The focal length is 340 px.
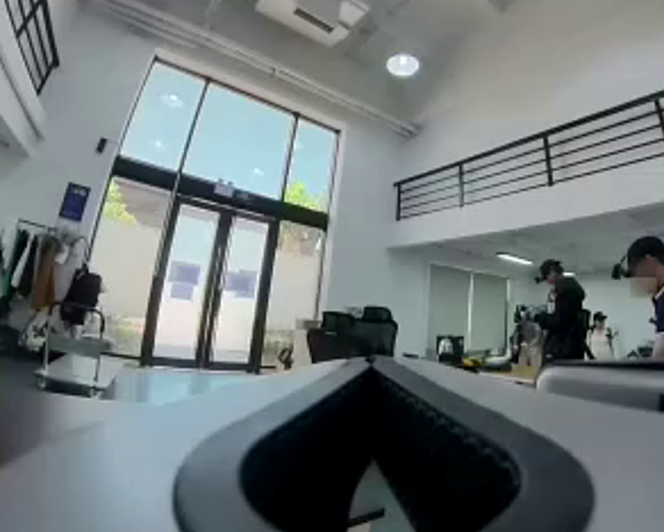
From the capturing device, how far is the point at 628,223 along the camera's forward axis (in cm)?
348.1

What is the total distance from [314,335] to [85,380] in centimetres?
207.1

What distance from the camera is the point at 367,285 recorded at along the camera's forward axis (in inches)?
226.11

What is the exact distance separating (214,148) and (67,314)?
2.831 meters

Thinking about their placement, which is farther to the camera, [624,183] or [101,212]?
[101,212]

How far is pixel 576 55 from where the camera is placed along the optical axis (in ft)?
10.542

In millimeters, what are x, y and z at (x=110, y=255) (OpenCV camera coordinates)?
(-2705, -36, 3902)

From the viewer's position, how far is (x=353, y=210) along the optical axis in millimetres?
5647

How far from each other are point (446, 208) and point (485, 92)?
1.948 m

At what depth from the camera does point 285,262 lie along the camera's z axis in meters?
5.257

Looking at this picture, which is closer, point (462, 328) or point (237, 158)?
point (237, 158)

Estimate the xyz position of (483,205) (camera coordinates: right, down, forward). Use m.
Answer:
(2.079, -0.783, 4.382)

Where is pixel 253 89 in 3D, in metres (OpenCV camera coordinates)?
(-1.256, -2.646, 4.745)

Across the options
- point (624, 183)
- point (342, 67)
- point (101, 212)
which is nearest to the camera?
point (624, 183)

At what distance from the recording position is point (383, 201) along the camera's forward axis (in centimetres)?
597.0

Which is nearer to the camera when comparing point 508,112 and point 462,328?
point 508,112

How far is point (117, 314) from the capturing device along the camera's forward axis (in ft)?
13.025

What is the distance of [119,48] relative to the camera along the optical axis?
354.7cm

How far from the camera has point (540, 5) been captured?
3534 mm

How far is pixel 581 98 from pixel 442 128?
2.386m

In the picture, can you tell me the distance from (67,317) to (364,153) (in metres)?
4.957

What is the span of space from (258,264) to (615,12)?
19.682ft

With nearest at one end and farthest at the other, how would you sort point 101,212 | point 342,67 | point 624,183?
1. point 624,183
2. point 101,212
3. point 342,67
